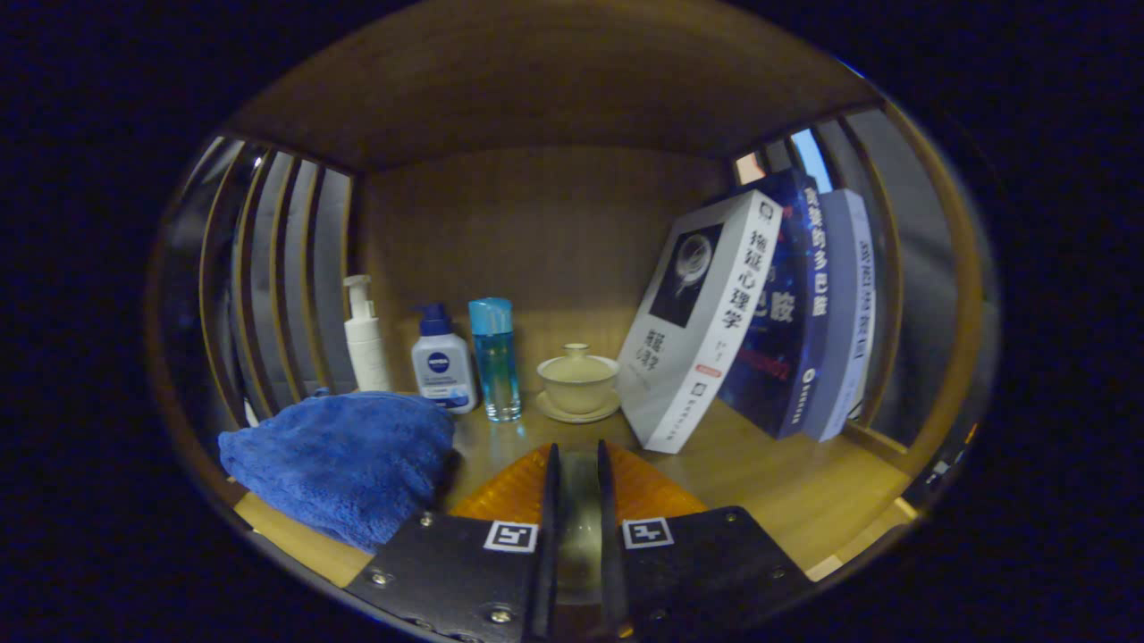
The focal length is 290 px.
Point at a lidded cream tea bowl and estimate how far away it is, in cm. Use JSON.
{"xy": [578, 383], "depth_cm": 24.6}
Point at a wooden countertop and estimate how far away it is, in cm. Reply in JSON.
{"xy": [786, 492], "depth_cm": 13.3}
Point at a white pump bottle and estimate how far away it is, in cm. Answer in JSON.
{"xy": [365, 335], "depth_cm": 25.6}
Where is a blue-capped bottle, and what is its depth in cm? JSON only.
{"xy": [441, 361], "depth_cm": 27.4}
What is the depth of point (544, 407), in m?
0.275
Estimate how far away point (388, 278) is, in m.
0.319
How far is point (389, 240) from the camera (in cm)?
30.9
